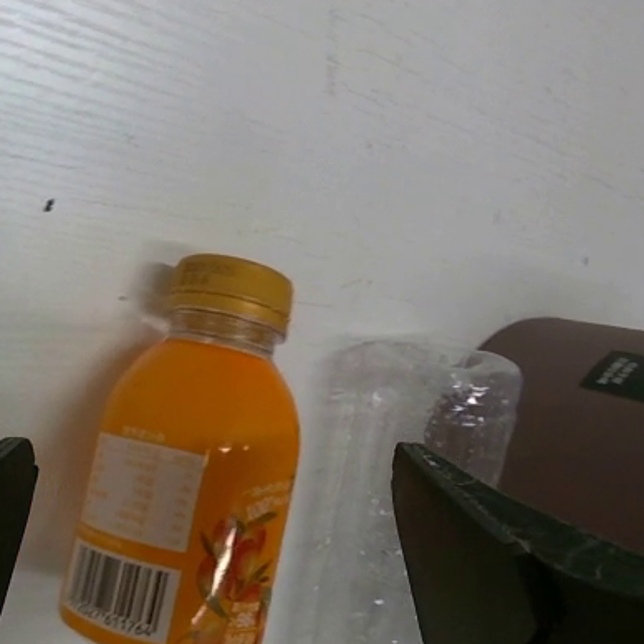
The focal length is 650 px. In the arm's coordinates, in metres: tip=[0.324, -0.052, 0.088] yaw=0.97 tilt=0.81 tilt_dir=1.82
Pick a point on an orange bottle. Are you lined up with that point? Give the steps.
Orange bottle: at (169, 580)
Spot straight below the gripper: (150, 419)
Error right in the picture ~ -0.005 m (as if seen from straight overhead; perspective puts the point's pixel right of the landing spot)
Error up in the picture ~ -0.037 m
Picture right, in the arm's axes = (cos(yaw), sin(yaw)) = (cos(0.97), sin(0.97)) = (0.565, 0.825)
Picture up, in the arm's axes = (-sin(yaw), cos(yaw)) = (-0.825, 0.565)
Move = error right * picture right + error up * picture up = -0.005 * (0.565, 0.825) + (-0.037) * (-0.825, 0.565) = (0.028, -0.025) m
Target = tip + move = (0.324, -0.052) + (0.028, -0.025) = (0.352, -0.077) m
Length of the move = sqrt(0.028**2 + (-0.025)**2) = 0.038 m
Lined up (within 0.02 m)? 0.038 >= 0.02, so no
